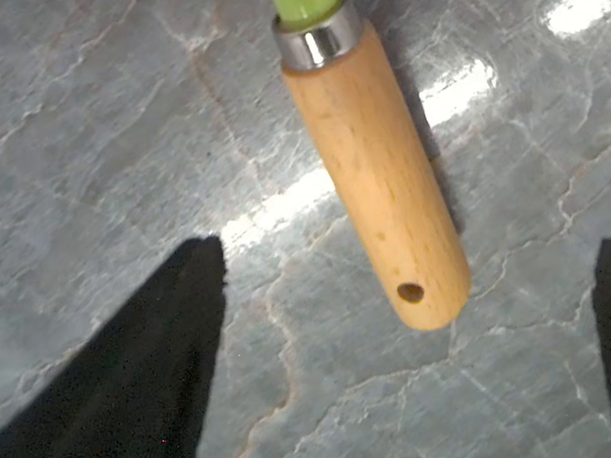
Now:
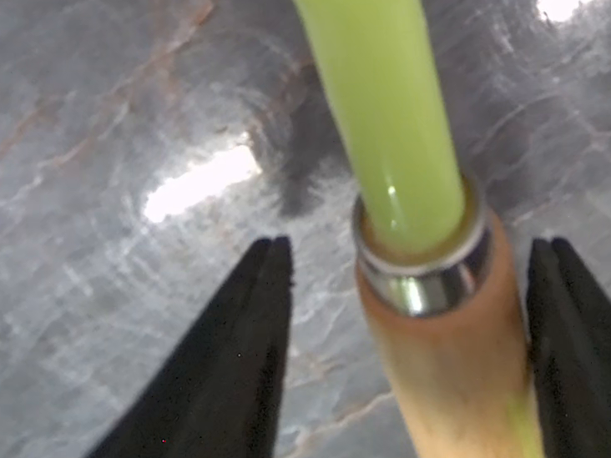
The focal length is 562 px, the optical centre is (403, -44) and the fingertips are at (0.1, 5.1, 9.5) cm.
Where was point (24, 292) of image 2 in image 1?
[75, 149]
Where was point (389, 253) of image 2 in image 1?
[287, 27]
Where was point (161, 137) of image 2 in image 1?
[159, 18]
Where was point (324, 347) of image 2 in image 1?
[289, 177]
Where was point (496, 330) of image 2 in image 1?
[367, 80]
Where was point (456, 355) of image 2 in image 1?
[339, 93]
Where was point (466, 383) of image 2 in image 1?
[350, 116]
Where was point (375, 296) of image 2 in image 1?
[287, 70]
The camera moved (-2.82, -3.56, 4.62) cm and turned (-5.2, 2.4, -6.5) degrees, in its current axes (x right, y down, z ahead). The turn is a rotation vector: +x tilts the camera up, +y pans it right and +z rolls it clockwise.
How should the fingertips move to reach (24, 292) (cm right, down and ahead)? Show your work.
In image 1: (75, 149)
Lens distortion: small
Without the rotation = (75, 149) rotated by (5.2, -2.4, 6.5) degrees = (34, 59)
Disparity in y = 59 − 292 = -233 px
Pixels from centre = 59 − (-44) = 103 px
Depth = (focal length × move down − pixels from centre × move ahead) ÷ disparity = (562 × (-3.56) − 103 × 4.62) ÷ (-233) = (-2000.72 − 475.86) ÷ (-233) = -2476.58 ÷ (-233) = 10.6 cm
Right of the camera ≈ -7.2 cm
Down from the camera ≈ 5.9 cm
From the fingertips = (right, down, depth) − fingertips = (-7.2, 5.9, 10.6) − (0.1, 5.1, 9.5) = (-7.3, 0.8, 1.1) cm
Is that point where the fingertips would close? no
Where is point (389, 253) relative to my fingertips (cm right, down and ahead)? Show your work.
In image 1: (287, 27)
Lens distortion: small
Without the rotation = (287, 27) rotated by (5.2, -2.4, 6.5) degrees = (259, -39)
Disparity in y = -39 − 253 = -292 px
Pixels from centre = -39 − (-44) = 5 px
Depth = (focal length × move down − pixels from centre × move ahead) ÷ disparity = (562 × (-3.56) − 5 × 4.62) ÷ (-292) = (-2000.72 − 23.1) ÷ (-292) = -2023.82 ÷ (-292) = 6.9 cm
Right of the camera ≈ -0.2 cm
Down from the camera ≈ 3.4 cm
From the fingertips = (right, down, depth) − fingertips = (-0.2, 3.4, 6.9) − (0.1, 5.1, 9.5) = (-0.3, -1.7, -2.6) cm
Is that point where the fingertips would close? no
